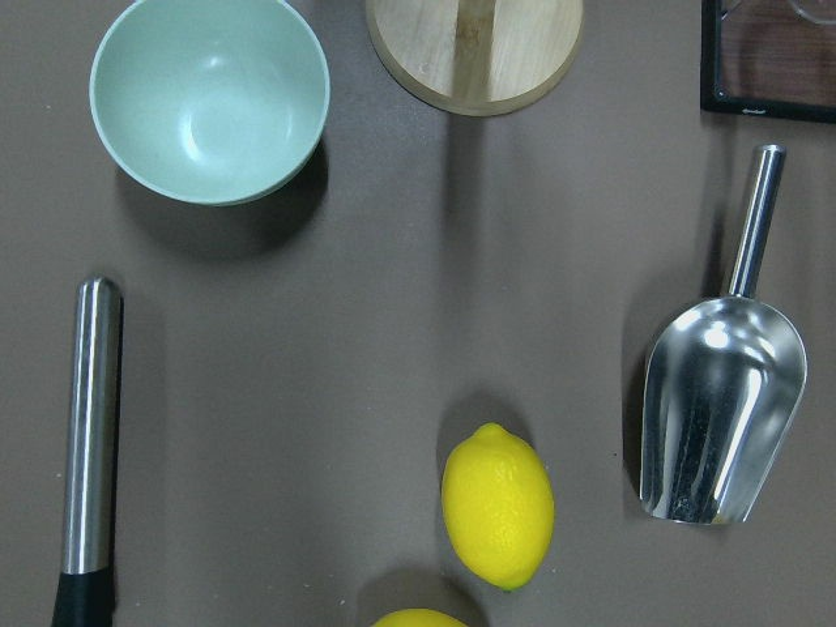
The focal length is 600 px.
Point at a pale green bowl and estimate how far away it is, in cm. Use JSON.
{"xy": [210, 90], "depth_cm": 39.1}
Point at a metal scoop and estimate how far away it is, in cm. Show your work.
Location: (726, 366)
Edge pixels: (678, 316), (806, 366)
Apparent span = sqrt((806 - 678)**2 + (366 - 316)**2) = 137 px
Physical span ~ 8.4 cm
Depth = focal length * physical span / apparent span = 600 * 8.4 / 137 = 36.8 cm
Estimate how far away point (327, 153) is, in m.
0.401
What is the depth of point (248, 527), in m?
0.374
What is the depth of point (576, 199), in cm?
41.0
